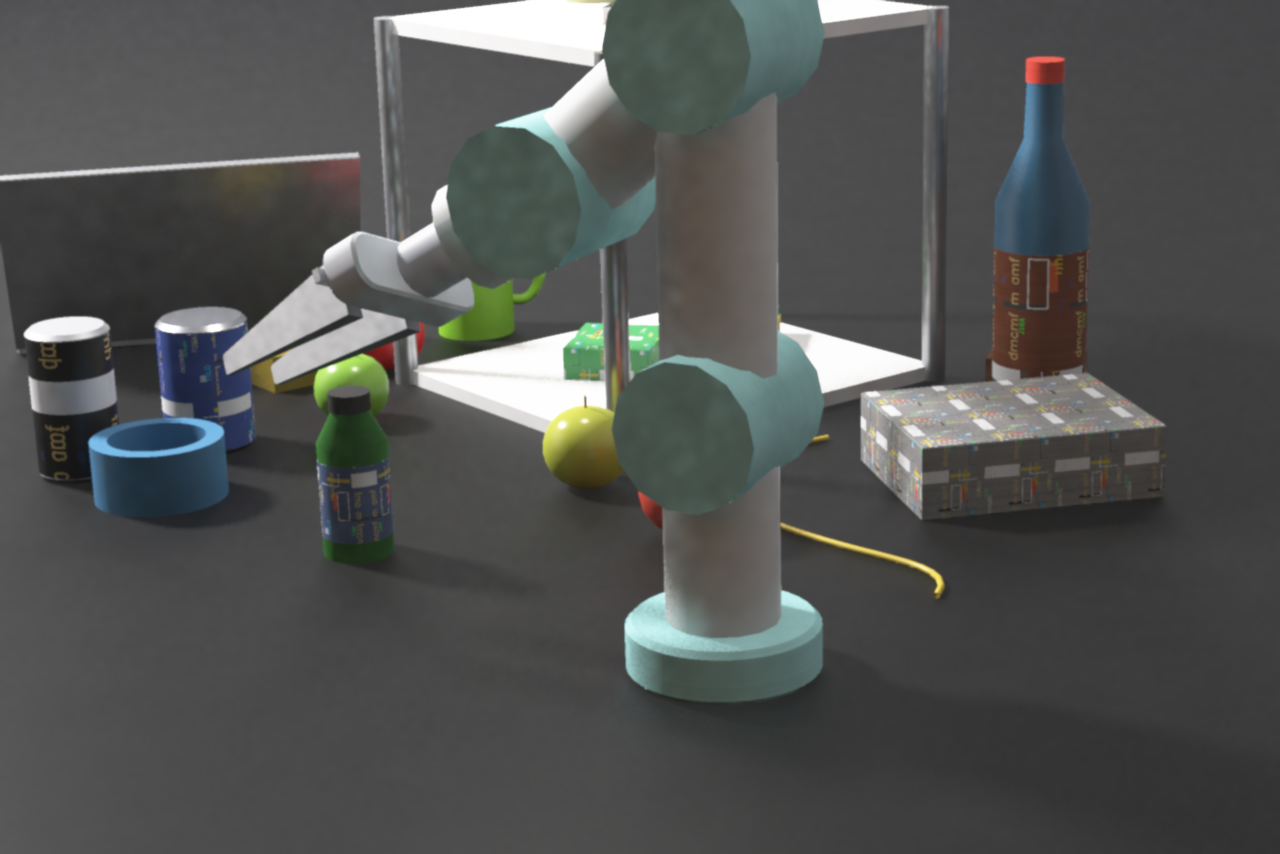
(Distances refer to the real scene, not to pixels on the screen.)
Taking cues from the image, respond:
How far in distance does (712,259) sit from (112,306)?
1038 millimetres

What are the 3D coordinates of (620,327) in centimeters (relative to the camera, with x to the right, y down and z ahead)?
(-1.5, -7.8, 185.3)

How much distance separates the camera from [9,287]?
2.207 metres

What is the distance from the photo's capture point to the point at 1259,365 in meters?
2.109

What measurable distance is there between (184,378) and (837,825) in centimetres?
84.2

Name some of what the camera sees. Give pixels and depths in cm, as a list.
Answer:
- laptop (170, 239): 220.5 cm
- bottle (1041, 244): 188.2 cm

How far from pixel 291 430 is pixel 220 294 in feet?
1.026

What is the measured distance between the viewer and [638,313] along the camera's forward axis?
2.355 m

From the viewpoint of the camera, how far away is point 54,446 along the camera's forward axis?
186.6 cm

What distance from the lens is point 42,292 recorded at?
2.219 meters

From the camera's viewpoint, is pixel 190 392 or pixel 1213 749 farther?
pixel 190 392

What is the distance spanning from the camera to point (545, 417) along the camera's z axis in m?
1.971

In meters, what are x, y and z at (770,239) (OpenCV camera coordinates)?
(0.076, -0.110, 1.380)

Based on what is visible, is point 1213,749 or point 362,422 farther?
point 362,422

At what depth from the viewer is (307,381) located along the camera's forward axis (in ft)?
6.992

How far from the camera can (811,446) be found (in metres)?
1.916

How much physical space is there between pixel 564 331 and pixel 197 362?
0.482 metres

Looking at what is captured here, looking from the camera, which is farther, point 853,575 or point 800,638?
point 853,575
